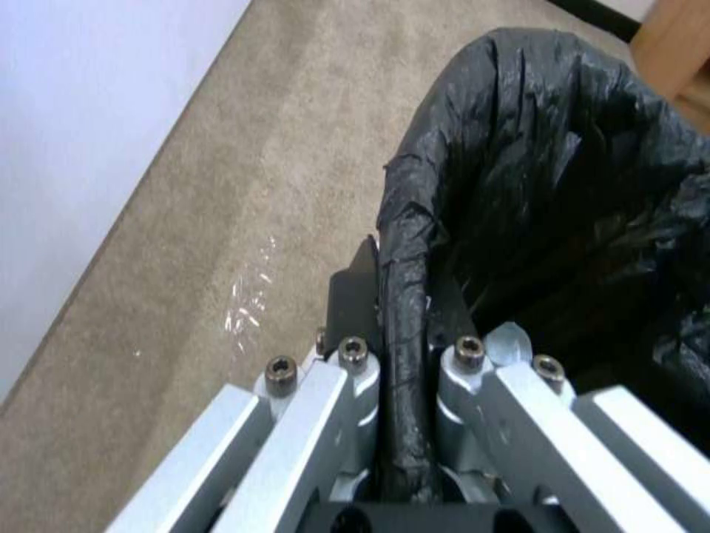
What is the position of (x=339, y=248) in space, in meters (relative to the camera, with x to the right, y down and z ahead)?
(-0.025, -0.019, 0.568)

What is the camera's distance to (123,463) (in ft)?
1.258

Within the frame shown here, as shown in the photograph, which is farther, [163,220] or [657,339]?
[163,220]

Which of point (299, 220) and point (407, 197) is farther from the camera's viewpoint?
point (299, 220)

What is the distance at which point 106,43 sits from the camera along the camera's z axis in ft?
1.270

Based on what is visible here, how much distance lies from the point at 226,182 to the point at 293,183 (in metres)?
0.106

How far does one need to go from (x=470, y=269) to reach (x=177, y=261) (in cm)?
44.0

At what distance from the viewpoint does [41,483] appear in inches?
14.19

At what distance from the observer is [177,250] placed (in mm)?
502

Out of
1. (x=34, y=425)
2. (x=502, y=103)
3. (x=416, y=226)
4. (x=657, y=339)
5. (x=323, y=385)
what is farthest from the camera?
(x=34, y=425)

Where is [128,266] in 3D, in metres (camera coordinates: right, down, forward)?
(-0.299, 0.002, 0.475)

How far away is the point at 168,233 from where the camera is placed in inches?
20.08

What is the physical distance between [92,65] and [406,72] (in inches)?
24.43

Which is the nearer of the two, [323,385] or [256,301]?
[323,385]

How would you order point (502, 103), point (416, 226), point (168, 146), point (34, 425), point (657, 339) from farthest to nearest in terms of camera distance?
point (168, 146) → point (34, 425) → point (657, 339) → point (502, 103) → point (416, 226)

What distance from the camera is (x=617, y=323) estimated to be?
0.563ft

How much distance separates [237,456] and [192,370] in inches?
16.17

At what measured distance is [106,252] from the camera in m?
0.475

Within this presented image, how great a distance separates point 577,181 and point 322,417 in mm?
143

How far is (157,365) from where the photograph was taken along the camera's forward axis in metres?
0.433

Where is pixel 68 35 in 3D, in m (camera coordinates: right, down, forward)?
(-0.268, -0.160, 0.336)

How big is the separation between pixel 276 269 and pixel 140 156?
218mm

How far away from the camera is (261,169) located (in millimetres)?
599
